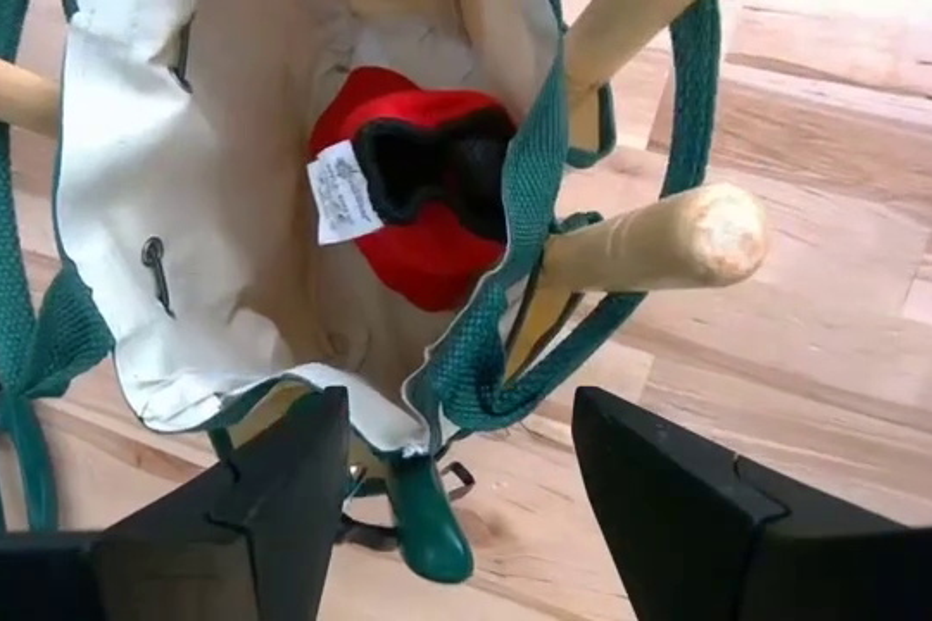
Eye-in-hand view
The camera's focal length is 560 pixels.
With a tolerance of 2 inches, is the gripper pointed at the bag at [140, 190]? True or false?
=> false
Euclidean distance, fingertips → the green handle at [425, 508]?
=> approx. 3.2 centimeters
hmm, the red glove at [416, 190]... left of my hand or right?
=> left
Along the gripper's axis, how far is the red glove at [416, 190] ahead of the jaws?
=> approx. 4.6 centimeters
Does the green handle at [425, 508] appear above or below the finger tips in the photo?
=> below
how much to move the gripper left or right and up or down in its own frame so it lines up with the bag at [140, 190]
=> left 9.8 centimeters, up 3.0 centimeters
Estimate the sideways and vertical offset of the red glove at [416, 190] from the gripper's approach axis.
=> left 1.1 centimeters, up 3.4 centimeters
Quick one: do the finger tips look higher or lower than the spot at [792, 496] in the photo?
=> higher
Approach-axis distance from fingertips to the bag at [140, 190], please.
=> approx. 7.8 centimeters
